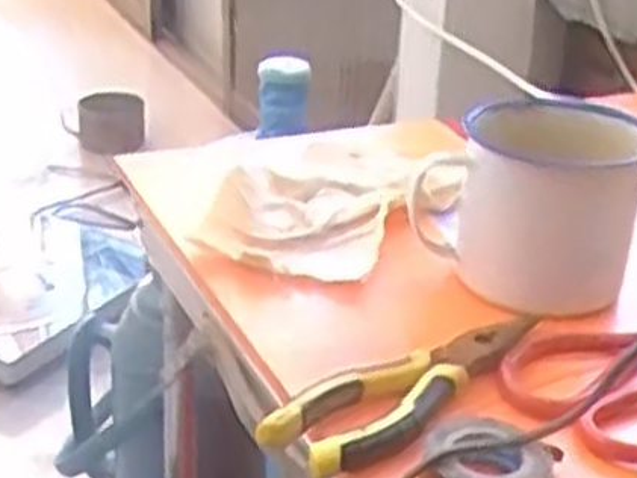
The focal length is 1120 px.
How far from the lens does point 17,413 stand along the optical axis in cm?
146.1

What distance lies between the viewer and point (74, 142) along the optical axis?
6.772 feet

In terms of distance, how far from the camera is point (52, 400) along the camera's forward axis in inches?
56.77

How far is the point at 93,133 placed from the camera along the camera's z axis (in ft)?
6.576

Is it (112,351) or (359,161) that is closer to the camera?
(359,161)

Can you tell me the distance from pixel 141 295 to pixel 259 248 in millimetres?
357

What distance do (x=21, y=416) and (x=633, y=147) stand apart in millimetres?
1065

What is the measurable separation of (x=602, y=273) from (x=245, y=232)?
0.694ft

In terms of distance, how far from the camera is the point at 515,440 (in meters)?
0.498

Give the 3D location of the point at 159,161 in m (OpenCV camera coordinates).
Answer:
(-0.117, -0.058, 0.827)

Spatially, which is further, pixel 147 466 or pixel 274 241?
pixel 147 466

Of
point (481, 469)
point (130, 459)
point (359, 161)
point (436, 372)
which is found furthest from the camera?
point (130, 459)

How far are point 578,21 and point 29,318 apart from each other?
2.595 ft

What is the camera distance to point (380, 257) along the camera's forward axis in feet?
2.220

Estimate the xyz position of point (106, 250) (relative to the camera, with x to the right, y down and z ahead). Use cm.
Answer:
(-34.6, 1.8, 182.2)

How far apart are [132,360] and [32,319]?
18.06 inches

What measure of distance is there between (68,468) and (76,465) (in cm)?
1.3

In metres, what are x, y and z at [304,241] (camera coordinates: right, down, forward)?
(-0.008, 0.001, 0.686)

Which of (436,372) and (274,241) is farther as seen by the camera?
(274,241)

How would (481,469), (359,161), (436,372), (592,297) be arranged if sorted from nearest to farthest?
(481,469), (436,372), (592,297), (359,161)

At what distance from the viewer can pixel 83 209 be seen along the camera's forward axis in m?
1.837

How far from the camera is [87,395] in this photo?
42.47 inches

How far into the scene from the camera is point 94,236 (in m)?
1.810
